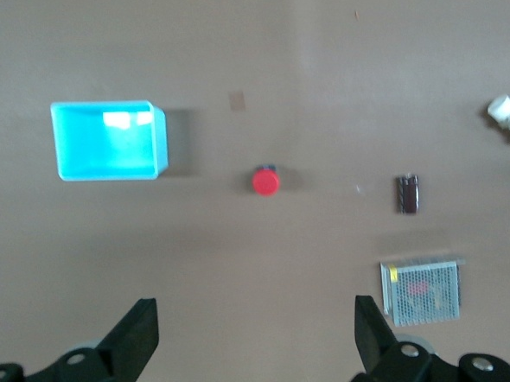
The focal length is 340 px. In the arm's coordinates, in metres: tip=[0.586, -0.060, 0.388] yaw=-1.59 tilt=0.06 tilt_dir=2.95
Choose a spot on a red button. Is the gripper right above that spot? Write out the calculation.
Red button: pixel (265, 182)
Going straight down, the gripper lands at: (274, 187)
Offset right in the image ≈ -0.012 m
Offset up in the image ≈ 0.008 m
Image right, in the arm's axes = (cos(yaw), sin(yaw)) = (cos(-1.59), sin(-1.59)) = (-0.019, -1.000)
Image up, in the arm's axes = (-sin(yaw), cos(yaw)) = (1.000, -0.019)
Move = offset right × image right + offset up × image up = -0.012 × (-0.019, -1.000) + 0.008 × (1.000, -0.019) = (0.008, 0.012) m
Target = tip + move = (0.586, -0.060) + (0.008, 0.012) = (0.594, -0.048) m
Distance to move = √(0.008² + 0.012²) = 0.014 m
Lined up (within 0.02 m)? 0.014 < 0.02, so yes
